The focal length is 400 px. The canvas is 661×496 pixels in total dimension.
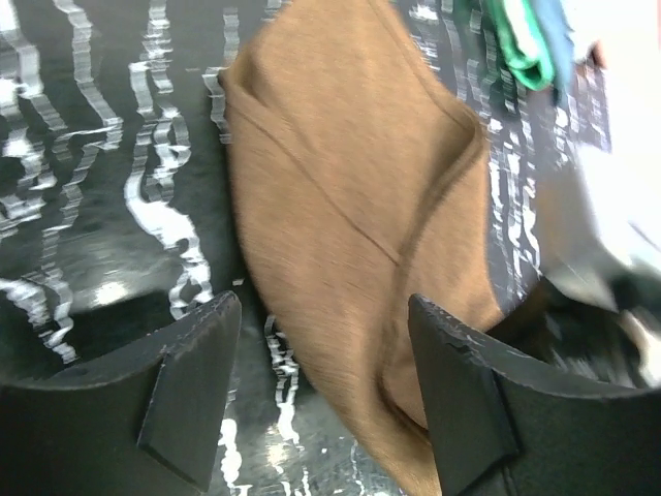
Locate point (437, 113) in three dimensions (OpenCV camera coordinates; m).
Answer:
(0.080, -0.106, 0.306)

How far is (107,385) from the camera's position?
6.1 cm

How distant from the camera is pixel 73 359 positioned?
14.7 centimetres

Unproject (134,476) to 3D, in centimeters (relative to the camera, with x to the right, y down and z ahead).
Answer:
(-3.6, 4.1, 7.3)

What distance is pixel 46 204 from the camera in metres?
0.145

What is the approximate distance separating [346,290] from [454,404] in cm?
12.8

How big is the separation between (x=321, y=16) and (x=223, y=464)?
9.75 inches

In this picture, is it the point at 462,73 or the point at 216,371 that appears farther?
the point at 462,73

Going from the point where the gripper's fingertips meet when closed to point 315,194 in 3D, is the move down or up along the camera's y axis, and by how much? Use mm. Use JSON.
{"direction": "up", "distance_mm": 50}

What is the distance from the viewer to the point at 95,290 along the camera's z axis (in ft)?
0.502

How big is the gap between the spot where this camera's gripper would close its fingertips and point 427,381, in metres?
0.048

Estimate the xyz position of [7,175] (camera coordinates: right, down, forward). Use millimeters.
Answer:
(-112, -27, 138)

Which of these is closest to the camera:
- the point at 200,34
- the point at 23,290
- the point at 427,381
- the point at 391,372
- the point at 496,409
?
the point at 496,409

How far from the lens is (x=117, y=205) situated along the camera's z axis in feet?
0.527

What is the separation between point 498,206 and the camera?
1.264ft

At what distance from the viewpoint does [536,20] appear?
39.8 centimetres

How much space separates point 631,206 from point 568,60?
16.66 inches

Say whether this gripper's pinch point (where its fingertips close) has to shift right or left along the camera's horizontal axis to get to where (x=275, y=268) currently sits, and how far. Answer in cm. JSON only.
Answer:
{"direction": "left", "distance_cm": 2.5}

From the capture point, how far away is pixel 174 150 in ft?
0.584

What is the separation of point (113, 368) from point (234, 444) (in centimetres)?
12.9

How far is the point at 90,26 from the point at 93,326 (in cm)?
11.8

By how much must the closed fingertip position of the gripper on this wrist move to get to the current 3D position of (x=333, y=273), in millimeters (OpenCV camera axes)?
(2, -8, 64)

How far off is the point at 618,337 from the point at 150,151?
199 millimetres

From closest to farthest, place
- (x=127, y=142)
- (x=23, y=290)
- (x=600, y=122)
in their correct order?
(x=23, y=290) → (x=127, y=142) → (x=600, y=122)

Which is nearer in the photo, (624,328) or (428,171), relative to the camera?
(624,328)

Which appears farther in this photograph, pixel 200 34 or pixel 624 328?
pixel 200 34

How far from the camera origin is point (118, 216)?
161 millimetres
